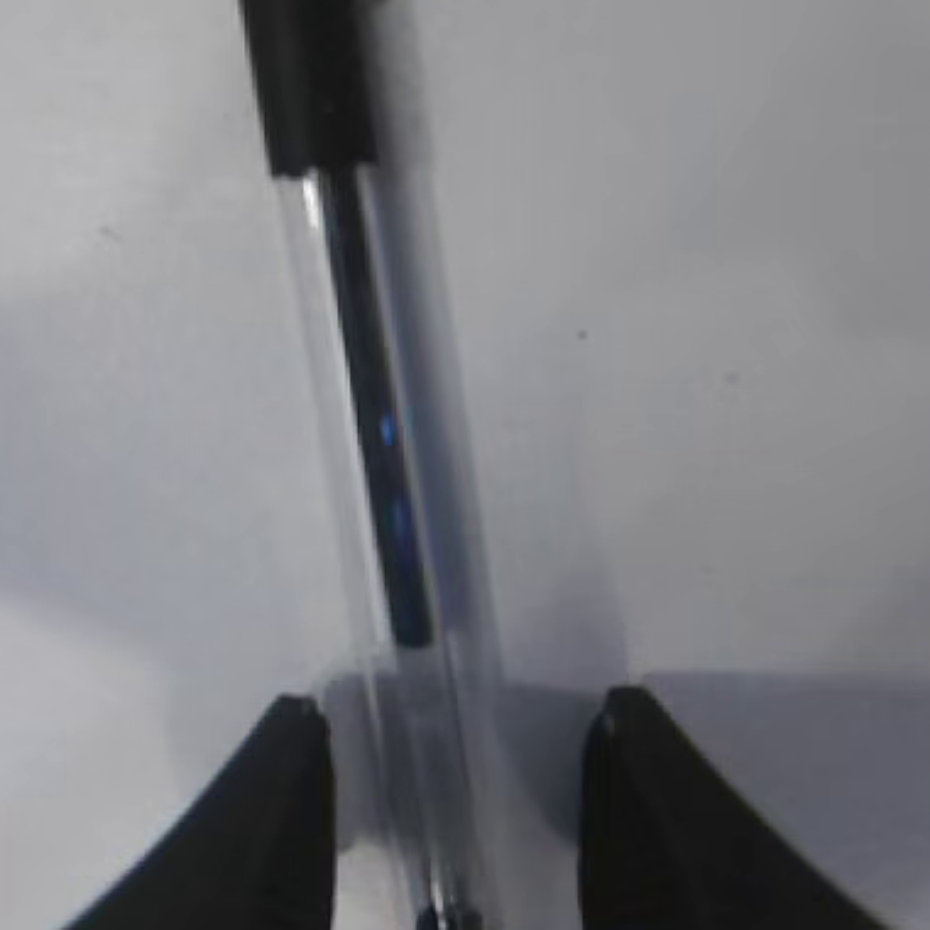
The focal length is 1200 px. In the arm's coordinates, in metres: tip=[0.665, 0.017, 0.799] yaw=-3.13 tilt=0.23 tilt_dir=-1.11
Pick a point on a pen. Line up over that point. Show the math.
Pen: at (383, 461)
Where the gripper would land: (452, 726)
Offset right in the image ~ -0.007 m
Offset up in the image ~ 0.027 m
Image right, in the arm's axes = (cos(yaw), sin(yaw)) = (cos(-3.13), sin(-3.13)) = (-1.000, -0.012)
Image up, in the arm's axes = (-sin(yaw), cos(yaw)) = (0.012, -1.000)
Move = offset right * image right + offset up * image up = -0.007 * (-1.000, -0.012) + 0.027 * (0.012, -1.000) = (0.007, -0.027) m
Target = tip + move = (0.665, 0.017) + (0.007, -0.027) = (0.672, -0.010) m
Length of the move = sqrt(0.007**2 + (-0.027)**2) = 0.028 m
Already lined up (within 0.02 m)? 0.028 >= 0.02, so no
